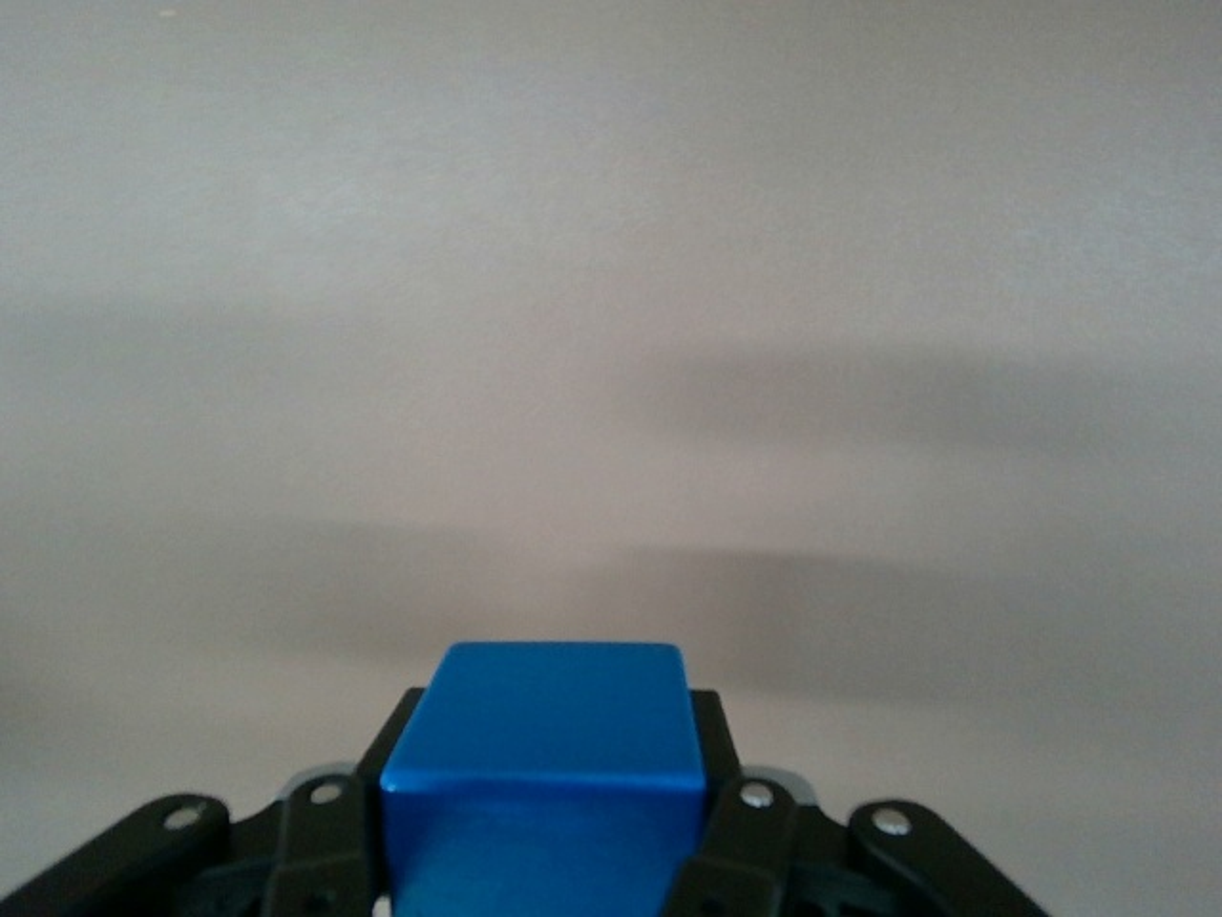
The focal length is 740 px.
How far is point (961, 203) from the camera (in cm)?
23.8
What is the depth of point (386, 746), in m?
0.13
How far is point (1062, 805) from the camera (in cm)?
28.8
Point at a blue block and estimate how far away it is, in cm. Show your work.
Position in the image: (545, 772)
Edges: (380, 780), (703, 780)
Apparent span = 703 - 380 = 323 px
Actual span ~ 4.9 cm
Distance from the camera = focal length * actual span / apparent span = 740 * 4.9 / 323 = 11.2 cm
